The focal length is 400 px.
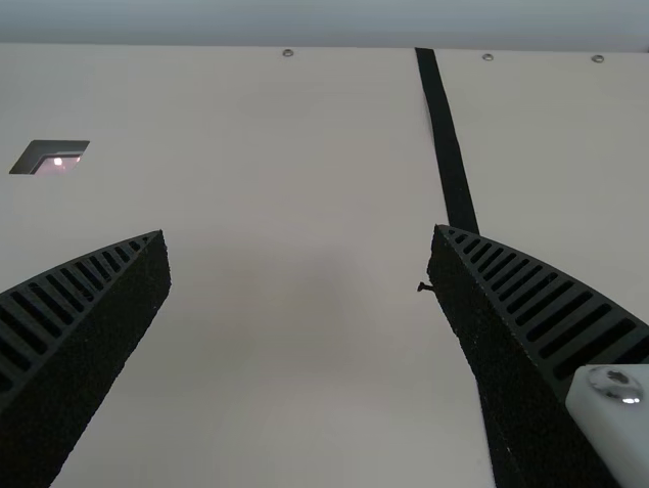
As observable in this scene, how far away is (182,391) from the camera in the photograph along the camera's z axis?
10.27 inches

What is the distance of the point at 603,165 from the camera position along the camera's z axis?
392mm

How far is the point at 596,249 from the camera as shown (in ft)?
1.08

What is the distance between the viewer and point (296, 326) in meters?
0.29

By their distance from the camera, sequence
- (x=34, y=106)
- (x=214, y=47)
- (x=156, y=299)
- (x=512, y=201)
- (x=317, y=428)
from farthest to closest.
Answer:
(x=214, y=47)
(x=34, y=106)
(x=512, y=201)
(x=317, y=428)
(x=156, y=299)

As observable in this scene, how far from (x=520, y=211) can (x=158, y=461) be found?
0.34 m

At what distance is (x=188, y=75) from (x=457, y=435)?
0.47 meters

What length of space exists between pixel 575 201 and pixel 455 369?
20.9 centimetres

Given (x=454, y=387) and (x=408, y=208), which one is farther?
(x=408, y=208)

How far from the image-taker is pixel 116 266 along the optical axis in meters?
0.10

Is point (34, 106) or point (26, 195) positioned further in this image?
point (34, 106)

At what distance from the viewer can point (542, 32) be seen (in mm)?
541

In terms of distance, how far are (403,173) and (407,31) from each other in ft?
0.93

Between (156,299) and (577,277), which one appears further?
(577,277)

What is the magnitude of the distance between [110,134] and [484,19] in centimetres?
49.1

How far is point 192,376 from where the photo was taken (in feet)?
0.88

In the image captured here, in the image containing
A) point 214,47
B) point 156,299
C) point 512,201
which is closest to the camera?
point 156,299

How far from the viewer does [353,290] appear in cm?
30.7

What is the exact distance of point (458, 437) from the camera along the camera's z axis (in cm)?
24.5

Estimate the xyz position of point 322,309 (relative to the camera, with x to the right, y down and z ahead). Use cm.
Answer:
(-0.2, 4.8, 29.7)

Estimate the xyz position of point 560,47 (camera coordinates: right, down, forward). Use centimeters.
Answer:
(32.9, -27.4, 55.3)

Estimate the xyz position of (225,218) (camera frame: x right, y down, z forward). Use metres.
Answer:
(-0.086, -0.022, 0.348)

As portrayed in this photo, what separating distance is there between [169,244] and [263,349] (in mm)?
125
